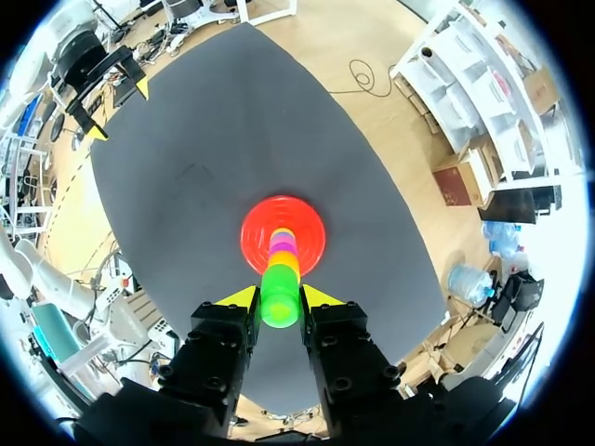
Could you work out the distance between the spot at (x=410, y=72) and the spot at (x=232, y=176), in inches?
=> 61.8
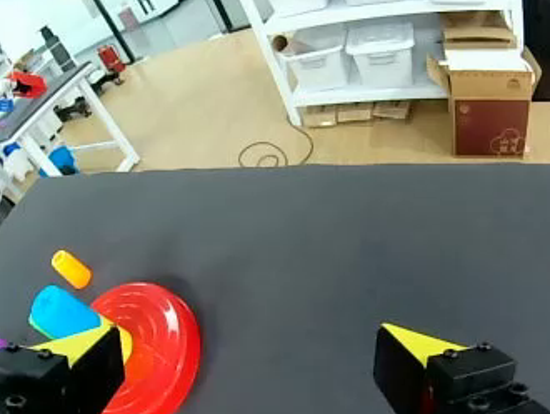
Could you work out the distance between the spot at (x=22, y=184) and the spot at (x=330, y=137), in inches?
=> 118.8
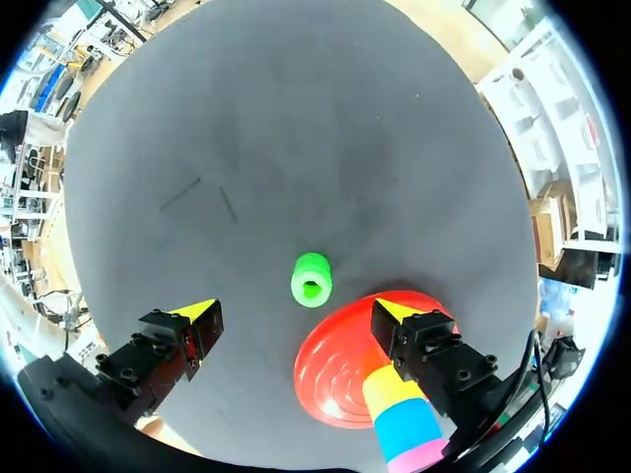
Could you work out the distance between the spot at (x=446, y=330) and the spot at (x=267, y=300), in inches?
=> 5.5
